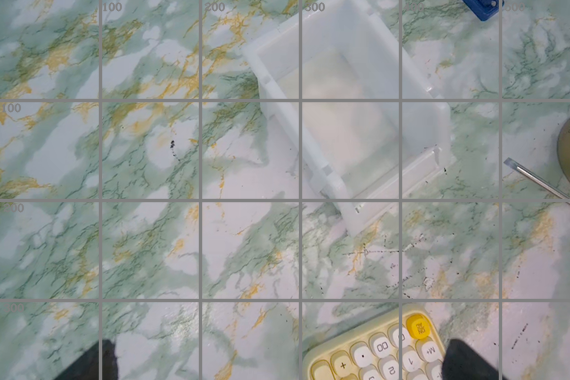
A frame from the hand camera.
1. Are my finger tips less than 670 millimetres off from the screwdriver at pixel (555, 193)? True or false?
True.
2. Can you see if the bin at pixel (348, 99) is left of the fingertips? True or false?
False.
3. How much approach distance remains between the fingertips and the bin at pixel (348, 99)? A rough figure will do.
290 millimetres more.
